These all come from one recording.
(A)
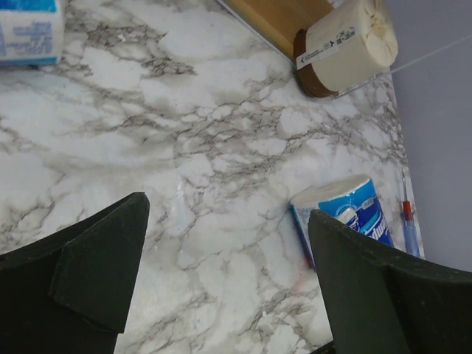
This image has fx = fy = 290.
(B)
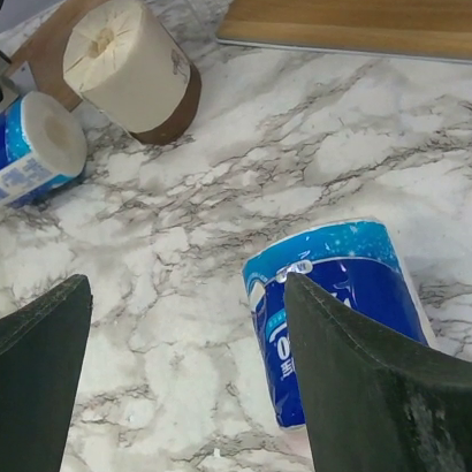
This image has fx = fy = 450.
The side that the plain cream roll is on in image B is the left.
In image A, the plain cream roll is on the right.
